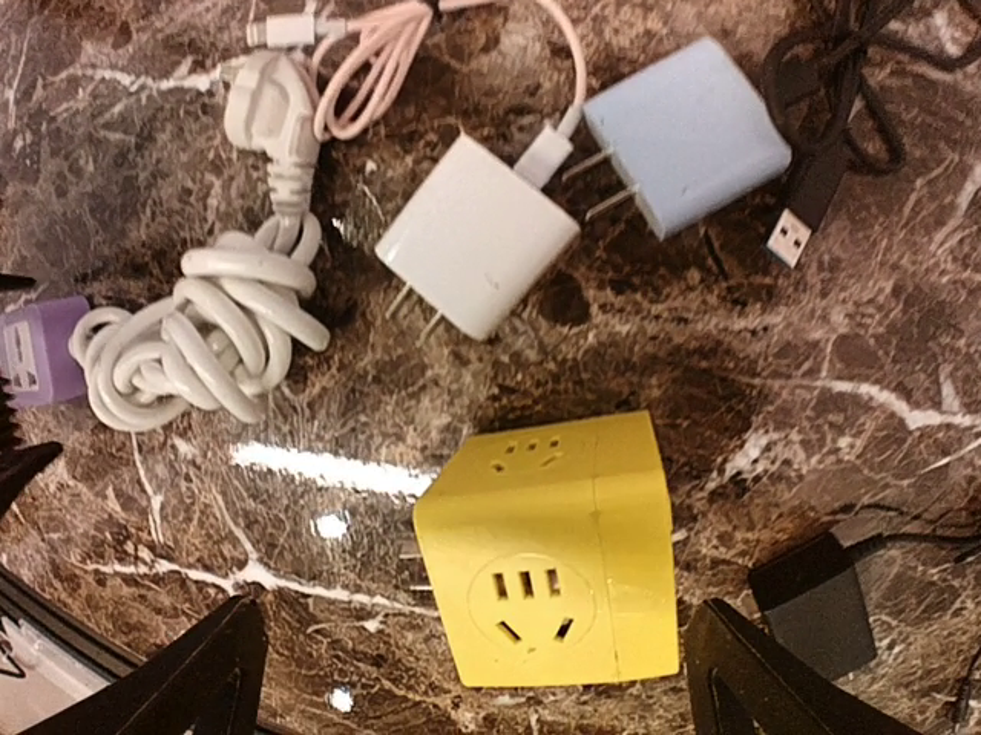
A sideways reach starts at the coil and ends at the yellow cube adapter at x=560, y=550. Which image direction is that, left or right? Right.
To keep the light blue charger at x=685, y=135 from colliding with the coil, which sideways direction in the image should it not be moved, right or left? Left.
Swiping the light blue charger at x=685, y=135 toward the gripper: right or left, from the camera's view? Left.
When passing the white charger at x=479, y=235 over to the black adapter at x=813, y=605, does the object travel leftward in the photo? No.
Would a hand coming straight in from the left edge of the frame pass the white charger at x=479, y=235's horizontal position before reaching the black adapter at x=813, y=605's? Yes.
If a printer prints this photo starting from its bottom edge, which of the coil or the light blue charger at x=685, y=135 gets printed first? The coil.
